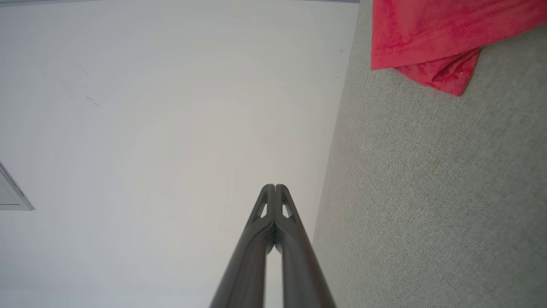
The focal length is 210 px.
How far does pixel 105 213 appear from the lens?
30.33 inches

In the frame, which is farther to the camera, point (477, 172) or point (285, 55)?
point (285, 55)

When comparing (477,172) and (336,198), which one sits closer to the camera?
(477,172)

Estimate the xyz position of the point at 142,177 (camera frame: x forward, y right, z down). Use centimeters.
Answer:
(71.7, -44.5, 8.3)

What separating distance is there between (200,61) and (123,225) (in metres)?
0.696

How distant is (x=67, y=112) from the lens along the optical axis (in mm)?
600

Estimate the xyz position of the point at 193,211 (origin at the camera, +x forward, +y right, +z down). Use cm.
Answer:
(79.8, -29.9, 22.3)

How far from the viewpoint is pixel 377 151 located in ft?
0.782

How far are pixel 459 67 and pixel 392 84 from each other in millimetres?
77

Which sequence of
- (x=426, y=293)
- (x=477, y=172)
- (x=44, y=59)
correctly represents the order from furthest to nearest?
(x=44, y=59) > (x=426, y=293) > (x=477, y=172)

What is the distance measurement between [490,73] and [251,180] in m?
0.680

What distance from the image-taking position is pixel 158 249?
87.7 centimetres

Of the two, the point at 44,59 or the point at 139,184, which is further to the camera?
the point at 139,184

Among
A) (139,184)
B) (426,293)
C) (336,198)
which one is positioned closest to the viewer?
(426,293)

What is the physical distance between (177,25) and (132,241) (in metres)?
0.824

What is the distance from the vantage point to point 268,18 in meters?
0.512

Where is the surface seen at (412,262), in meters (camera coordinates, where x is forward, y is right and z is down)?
(0.182, 0.123, 0.096)

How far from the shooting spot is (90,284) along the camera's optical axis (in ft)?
3.147

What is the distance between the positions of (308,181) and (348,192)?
0.453 metres

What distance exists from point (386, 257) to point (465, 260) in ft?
0.299

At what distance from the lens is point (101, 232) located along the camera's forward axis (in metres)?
0.811

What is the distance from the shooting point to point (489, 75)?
11.7 cm

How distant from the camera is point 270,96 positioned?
2.005 feet
